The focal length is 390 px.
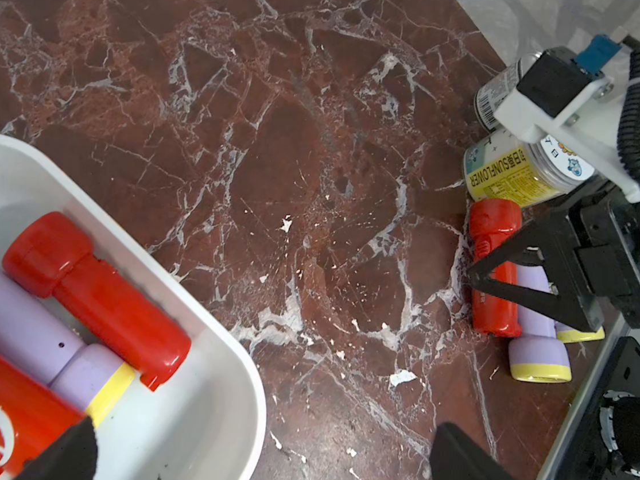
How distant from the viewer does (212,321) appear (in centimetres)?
22.2

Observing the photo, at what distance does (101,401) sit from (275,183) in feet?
0.69

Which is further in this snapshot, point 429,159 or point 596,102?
point 429,159

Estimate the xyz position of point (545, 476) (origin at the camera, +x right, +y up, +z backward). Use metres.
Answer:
(0.202, -0.202, -0.398)

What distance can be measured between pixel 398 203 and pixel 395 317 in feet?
0.35

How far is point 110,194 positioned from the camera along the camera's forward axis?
27.1 centimetres

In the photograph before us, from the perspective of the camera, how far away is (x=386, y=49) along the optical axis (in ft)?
1.49

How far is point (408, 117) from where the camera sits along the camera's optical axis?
0.44 m

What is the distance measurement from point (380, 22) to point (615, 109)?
29.8cm

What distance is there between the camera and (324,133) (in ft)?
1.25

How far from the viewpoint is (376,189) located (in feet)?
1.29

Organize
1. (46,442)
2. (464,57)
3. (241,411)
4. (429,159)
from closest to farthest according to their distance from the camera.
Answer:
(46,442)
(241,411)
(429,159)
(464,57)

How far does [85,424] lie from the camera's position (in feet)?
0.28

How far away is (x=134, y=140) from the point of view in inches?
11.40

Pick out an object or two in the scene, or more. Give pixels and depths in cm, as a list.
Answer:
- shallow white plastic tray [222, 478]: 22.0 cm

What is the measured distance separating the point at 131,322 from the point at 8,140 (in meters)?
0.12

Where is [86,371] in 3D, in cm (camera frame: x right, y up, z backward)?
(-13.1, -6.9, -20.1)

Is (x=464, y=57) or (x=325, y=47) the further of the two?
(x=464, y=57)
